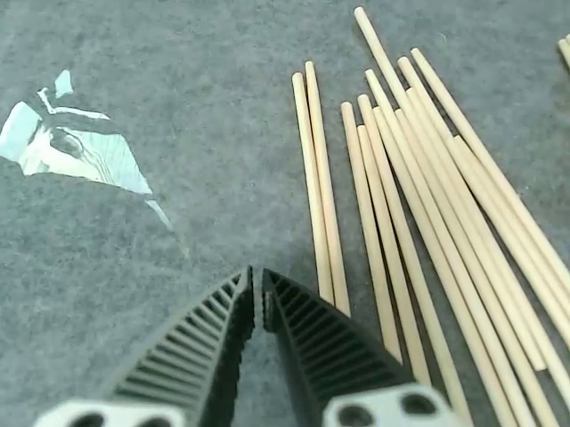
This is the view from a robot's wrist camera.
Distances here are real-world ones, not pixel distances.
Straight-line distance, the spot at <328, 373> to the spot at <325, 211>: 4.0 inches.
The range from the camera to the spot at <466, 354> is 6.4 inches.
Checking the spot at <325, 211> against the spot at <333, 313>, the one with less depth is the spot at <333, 313>.
